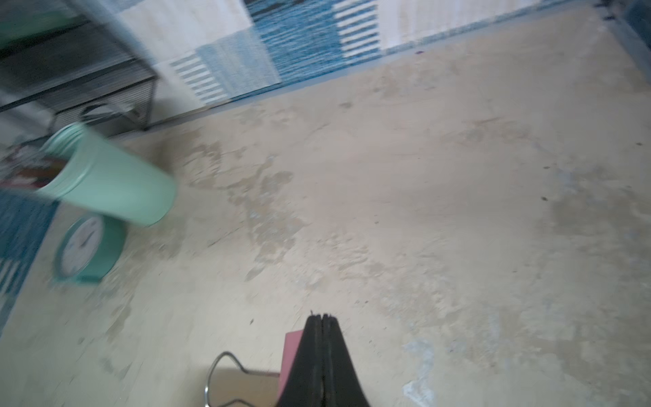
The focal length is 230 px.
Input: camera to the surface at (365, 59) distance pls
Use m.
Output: about 0.459 metres
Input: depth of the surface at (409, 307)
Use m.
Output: about 0.270 metres
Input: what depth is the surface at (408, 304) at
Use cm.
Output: about 27.2 centimetres
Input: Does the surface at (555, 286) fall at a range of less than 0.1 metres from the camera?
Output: no
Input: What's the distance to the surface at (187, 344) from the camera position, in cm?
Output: about 33.8 centimetres
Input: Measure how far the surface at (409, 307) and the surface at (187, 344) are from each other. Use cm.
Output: about 32.0 centimetres
